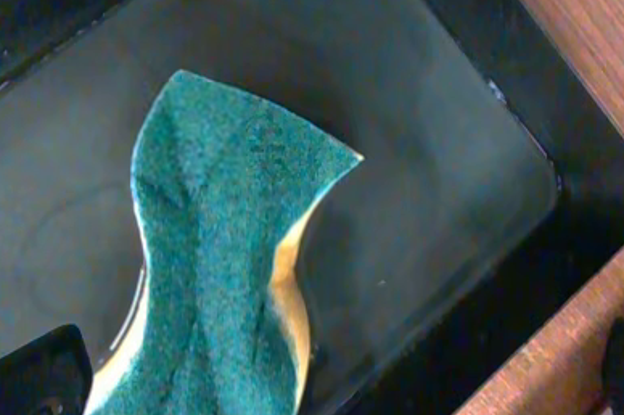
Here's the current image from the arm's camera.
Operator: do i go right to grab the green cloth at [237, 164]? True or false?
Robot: False
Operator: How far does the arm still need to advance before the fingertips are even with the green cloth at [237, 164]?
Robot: Approximately 7.8 cm
